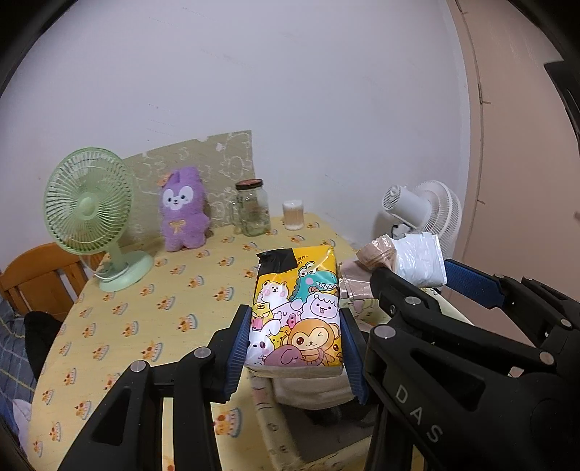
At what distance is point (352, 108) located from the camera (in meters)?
0.607

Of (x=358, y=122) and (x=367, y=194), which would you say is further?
(x=367, y=194)

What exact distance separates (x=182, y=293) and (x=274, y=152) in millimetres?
469

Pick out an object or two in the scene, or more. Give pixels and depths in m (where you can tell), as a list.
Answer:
- cotton-swab tub (293, 215): 0.592 m
- glass jar (252, 208)
- wooden chair (40, 275)
- purple plush bunny (183, 210): 0.516 m
- open fabric box (283, 435): 0.106 m
- white pack (421, 259): 0.124 m

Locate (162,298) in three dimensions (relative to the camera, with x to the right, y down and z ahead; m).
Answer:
(-0.253, 0.087, 0.377)

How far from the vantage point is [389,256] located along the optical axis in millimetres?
120

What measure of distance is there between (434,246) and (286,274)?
0.338ft

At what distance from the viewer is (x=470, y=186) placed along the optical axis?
0.840 meters

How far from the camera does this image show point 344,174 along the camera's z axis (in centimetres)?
71.2

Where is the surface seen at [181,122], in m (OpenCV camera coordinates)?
(-0.312, -0.369, 0.492)

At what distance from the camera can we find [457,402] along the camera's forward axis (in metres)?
0.032

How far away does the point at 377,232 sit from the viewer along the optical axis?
2.843 feet

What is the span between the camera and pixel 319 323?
101 millimetres

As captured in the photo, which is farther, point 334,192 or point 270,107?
point 334,192

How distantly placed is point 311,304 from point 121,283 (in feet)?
1.673

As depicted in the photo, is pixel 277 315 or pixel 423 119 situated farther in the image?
pixel 423 119

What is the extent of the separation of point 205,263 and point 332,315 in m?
0.435

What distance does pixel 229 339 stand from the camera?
8.6 cm
